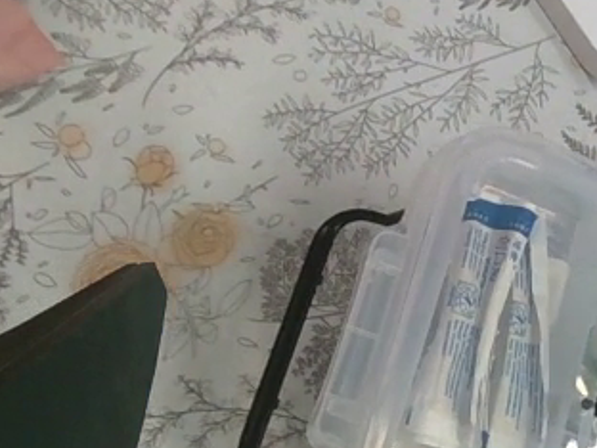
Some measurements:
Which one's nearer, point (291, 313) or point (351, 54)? Point (291, 313).
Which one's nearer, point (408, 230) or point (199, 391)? Point (408, 230).
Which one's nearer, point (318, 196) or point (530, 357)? Point (530, 357).
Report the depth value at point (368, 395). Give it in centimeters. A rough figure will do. Estimated at 25 cm.
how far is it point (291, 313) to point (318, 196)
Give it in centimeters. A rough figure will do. 10 cm or so.
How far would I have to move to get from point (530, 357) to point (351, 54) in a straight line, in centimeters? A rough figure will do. Around 20 cm.
